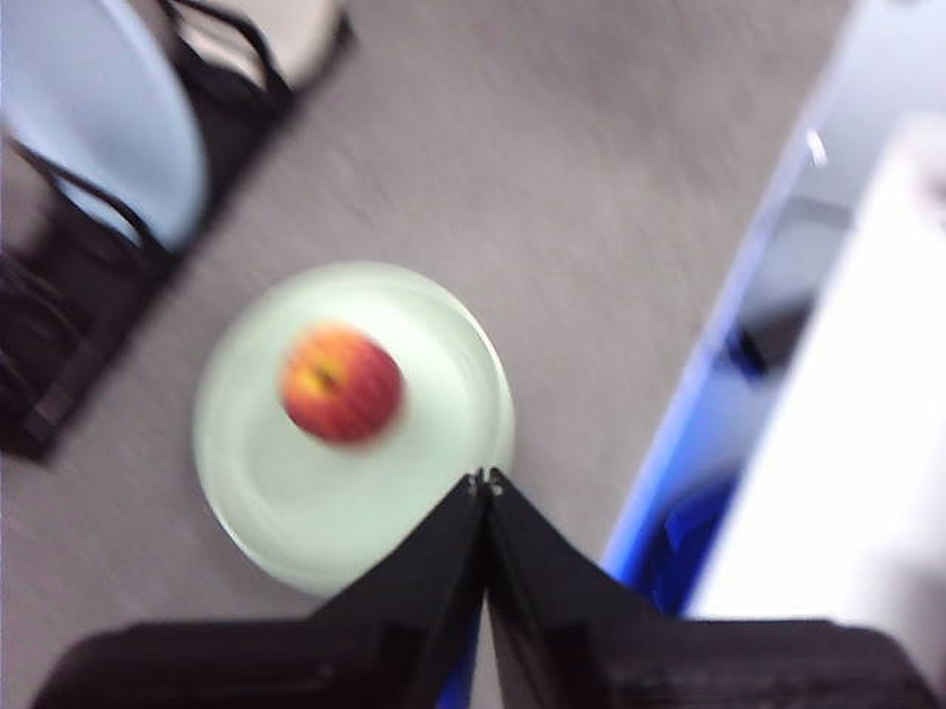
- What gripper opening do I need for the apple at x=342, y=384 (inches)?
- 3.0 inches.
- Where along the depth axis is the apple at x=342, y=384, counting from the camera (inches)?
- 15.2 inches.
- If I'm looking through this camera, how far away is the plate at x=297, y=504 (inches)?
- 16.8 inches.
- how far is it the apple at x=342, y=384 to the plate at x=297, y=504
Answer in inches.
- 3.8 inches.
